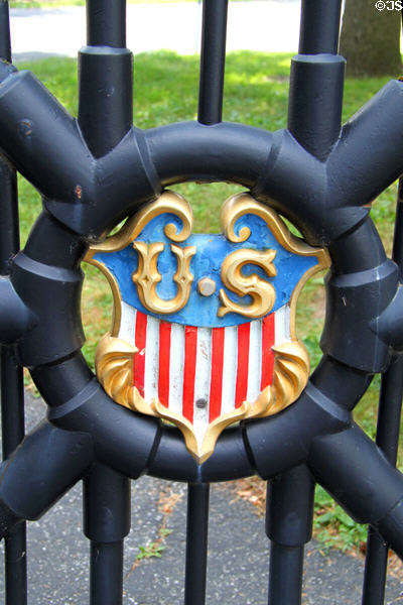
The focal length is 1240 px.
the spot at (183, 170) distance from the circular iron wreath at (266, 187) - 0.09 m
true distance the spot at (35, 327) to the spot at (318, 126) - 0.39 m
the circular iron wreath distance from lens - 1.37 m
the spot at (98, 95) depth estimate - 1.36 m
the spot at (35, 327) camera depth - 1.42 m
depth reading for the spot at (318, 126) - 1.37 m
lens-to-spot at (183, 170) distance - 1.38 m
